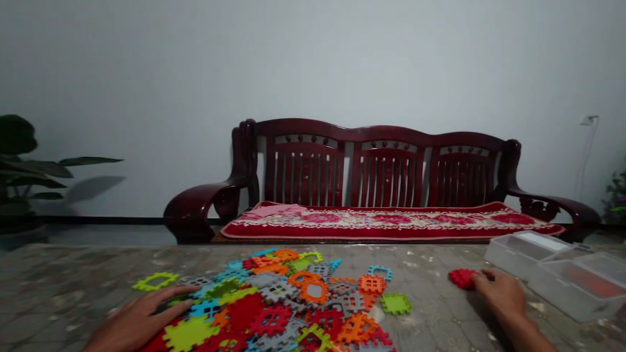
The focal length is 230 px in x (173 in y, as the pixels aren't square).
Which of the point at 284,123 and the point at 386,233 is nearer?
the point at 386,233

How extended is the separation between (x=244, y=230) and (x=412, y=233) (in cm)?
69.7

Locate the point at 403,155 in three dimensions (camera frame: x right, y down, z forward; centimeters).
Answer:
(55.6, -17.2, 135.2)

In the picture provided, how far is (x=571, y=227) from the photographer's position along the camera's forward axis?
78.5cm

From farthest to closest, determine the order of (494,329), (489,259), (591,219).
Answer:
(591,219) → (489,259) → (494,329)

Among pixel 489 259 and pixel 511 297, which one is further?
pixel 489 259

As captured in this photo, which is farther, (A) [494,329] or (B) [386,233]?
(B) [386,233]

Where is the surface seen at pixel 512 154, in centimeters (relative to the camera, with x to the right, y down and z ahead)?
(128.6, -20.0, 124.8)

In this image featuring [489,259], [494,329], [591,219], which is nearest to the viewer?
[494,329]

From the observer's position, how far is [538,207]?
3.385 ft

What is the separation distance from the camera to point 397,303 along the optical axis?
364 mm

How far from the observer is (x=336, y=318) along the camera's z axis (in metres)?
0.330

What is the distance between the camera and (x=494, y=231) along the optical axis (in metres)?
0.861

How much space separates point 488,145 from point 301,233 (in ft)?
4.531

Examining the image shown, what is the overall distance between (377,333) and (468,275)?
0.259 metres

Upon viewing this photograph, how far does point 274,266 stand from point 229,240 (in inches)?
20.06

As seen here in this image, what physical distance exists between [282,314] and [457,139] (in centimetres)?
148.0

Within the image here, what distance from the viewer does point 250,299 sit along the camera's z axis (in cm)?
36.1

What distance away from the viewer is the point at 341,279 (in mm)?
443

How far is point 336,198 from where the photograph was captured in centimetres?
138.5

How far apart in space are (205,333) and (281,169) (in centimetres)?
114.4

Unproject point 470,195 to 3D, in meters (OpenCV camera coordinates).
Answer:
(1.046, 0.166, 1.313)

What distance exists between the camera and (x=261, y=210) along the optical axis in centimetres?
125.4
